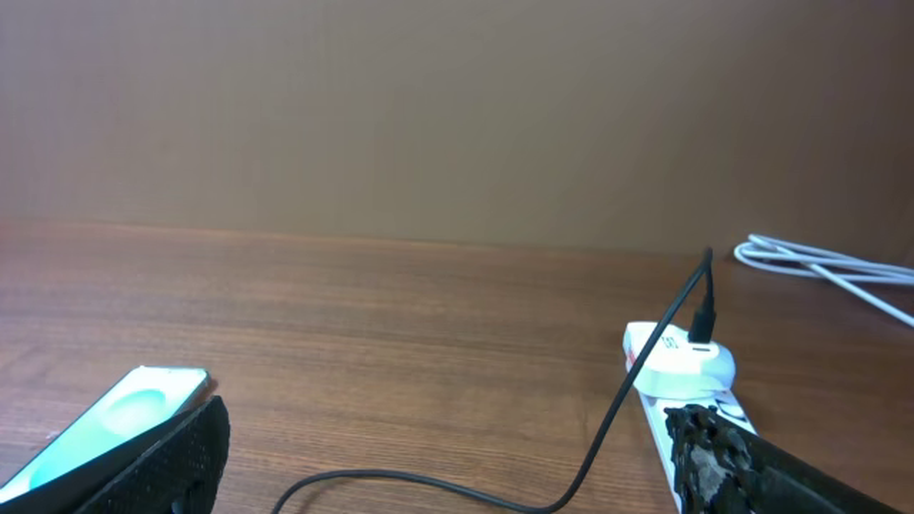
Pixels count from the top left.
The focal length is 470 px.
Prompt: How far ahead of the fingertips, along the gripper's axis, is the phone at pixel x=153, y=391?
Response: 0.205 meters forward.

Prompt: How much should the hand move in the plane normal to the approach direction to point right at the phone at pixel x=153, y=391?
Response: You'd move 0.232 meters left and 0.171 meters down.

